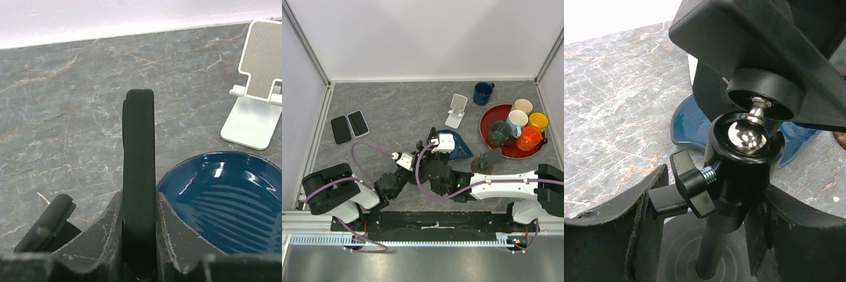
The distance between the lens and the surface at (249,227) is 331 mm.
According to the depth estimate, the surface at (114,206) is 121 mm from the camera.
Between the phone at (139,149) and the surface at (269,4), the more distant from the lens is the surface at (269,4).
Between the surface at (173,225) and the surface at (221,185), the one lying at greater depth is the surface at (221,185).
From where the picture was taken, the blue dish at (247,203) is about 347 mm away.
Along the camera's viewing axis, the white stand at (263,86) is 393 mm out.
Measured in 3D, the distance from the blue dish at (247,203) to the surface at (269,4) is 442 mm.
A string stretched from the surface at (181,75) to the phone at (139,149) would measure 435 mm.
